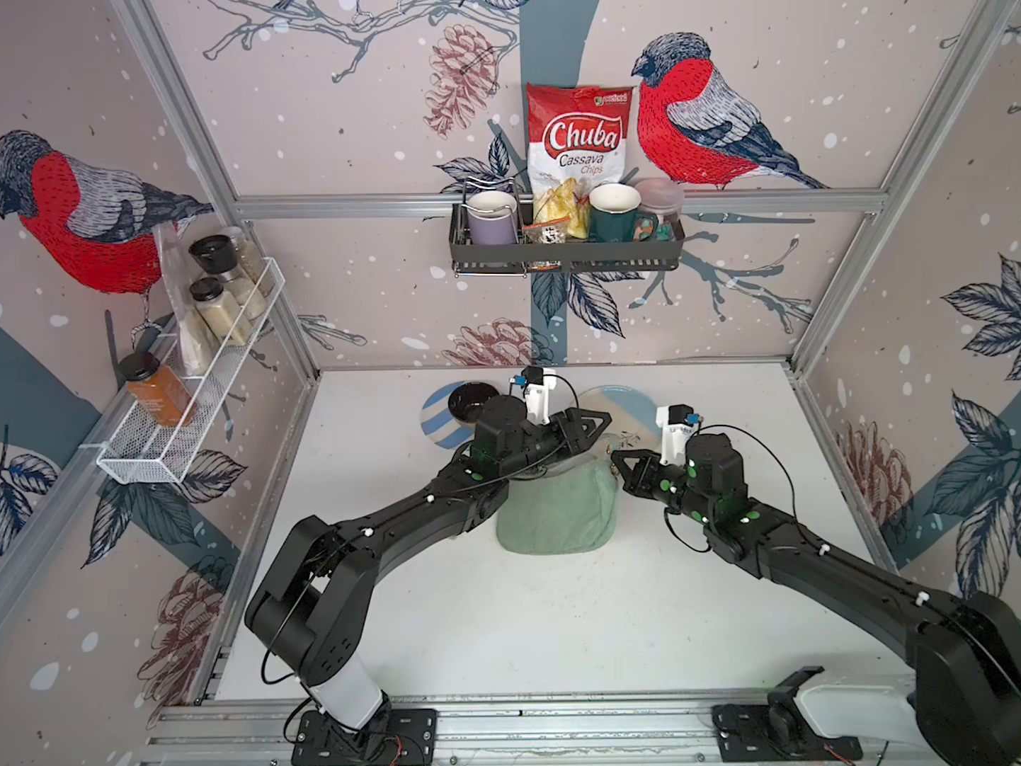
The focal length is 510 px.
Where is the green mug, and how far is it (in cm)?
(616, 212), 81.3 cm
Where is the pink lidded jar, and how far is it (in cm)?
(662, 198), 86.0 cm
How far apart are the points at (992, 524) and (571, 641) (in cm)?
66.0
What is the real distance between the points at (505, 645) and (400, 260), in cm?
77.1
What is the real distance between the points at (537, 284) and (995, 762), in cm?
98.3
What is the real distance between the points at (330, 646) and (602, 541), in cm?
45.3
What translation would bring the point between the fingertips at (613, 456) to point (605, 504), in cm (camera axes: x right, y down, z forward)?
-1.9, 7.0, -4.2
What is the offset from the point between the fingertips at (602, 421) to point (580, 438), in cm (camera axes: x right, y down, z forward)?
-4.2, 2.2, -7.3
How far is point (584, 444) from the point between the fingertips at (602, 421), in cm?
8.8
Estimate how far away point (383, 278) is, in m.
1.103
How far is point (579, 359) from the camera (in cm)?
127.3
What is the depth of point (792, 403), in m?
1.176
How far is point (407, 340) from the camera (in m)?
1.229
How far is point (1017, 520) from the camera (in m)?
0.730
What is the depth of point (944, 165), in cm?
85.5
